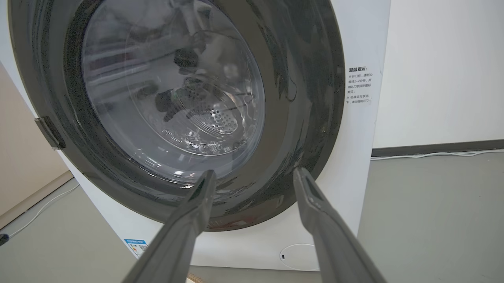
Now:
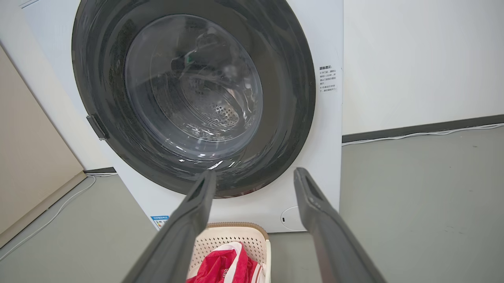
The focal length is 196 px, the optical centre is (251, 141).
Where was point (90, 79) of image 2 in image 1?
[40, 71]
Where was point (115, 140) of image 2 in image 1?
[75, 150]
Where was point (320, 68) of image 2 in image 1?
[350, 70]
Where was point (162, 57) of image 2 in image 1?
[135, 45]
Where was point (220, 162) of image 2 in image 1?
hidden
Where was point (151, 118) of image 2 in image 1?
[120, 123]
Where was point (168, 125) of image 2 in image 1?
[143, 133]
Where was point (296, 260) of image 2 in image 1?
out of view
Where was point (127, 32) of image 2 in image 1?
[86, 9]
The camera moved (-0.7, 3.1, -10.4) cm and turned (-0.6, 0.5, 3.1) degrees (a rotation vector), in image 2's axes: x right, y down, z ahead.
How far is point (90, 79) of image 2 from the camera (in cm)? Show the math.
Same point in image 1: (40, 71)
Lens distortion: too large to triangulate
Estimated depth ≈ 38.1 cm
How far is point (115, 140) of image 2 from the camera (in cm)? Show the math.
Same point in image 1: (75, 150)
Lens distortion: too large to triangulate
Estimated depth ≈ 43.4 cm
